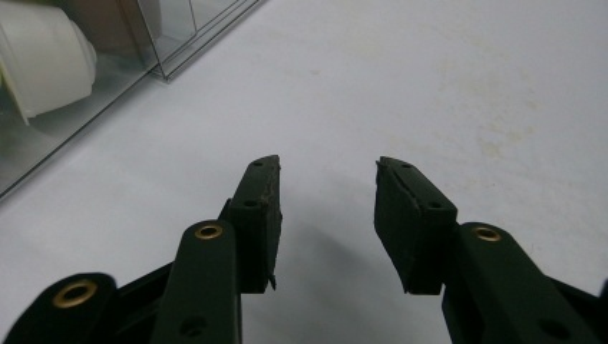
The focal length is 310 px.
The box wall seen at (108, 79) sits 0.166 meters from the camera.
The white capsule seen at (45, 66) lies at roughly 0.120 meters from the camera.
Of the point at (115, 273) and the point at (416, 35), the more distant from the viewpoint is the point at (416, 35).
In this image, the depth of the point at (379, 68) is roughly 0.191 meters.
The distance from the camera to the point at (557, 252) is 0.126 meters.
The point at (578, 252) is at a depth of 0.127 meters.
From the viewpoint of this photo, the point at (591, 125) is 0.172 meters away.
